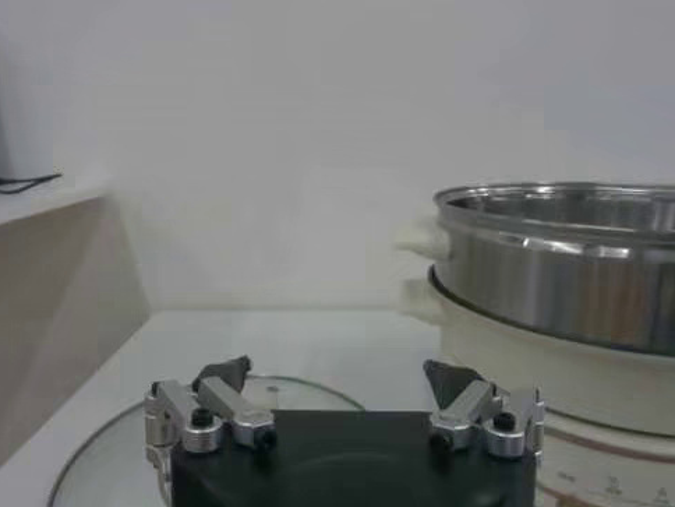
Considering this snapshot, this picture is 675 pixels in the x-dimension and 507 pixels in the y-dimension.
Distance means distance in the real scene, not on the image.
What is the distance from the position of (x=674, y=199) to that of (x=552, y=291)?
0.258m

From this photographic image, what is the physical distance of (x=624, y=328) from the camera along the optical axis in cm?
27.5

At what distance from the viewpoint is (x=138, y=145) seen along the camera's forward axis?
2.298 feet

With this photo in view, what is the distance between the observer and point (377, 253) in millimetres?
745

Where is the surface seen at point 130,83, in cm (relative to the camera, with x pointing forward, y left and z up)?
(67.9, 31.3, 25.6)

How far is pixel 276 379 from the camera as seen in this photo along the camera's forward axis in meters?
0.549

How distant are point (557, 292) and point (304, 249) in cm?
48.6

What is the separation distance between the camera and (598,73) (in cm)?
66.4

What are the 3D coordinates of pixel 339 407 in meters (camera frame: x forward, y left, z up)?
(0.495, -0.002, -0.166)

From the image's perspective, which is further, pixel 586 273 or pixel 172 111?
pixel 172 111

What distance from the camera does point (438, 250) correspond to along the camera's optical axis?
1.222 ft

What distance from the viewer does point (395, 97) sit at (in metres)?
0.688

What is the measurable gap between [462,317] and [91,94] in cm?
64.1

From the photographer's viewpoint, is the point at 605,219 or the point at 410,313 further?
the point at 605,219

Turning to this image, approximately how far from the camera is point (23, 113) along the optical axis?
68.8 cm

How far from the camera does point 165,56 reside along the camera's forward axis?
2.201 feet

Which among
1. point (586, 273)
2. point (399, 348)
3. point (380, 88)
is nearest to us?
point (586, 273)

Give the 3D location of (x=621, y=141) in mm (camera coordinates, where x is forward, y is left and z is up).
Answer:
(686, -419, 165)

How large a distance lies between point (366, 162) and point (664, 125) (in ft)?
1.443

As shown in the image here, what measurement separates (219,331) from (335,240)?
228mm

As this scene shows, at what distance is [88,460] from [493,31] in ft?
2.398

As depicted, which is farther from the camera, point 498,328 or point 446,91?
point 446,91

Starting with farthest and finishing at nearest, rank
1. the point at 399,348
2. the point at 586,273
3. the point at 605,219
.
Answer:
the point at 399,348 > the point at 605,219 > the point at 586,273
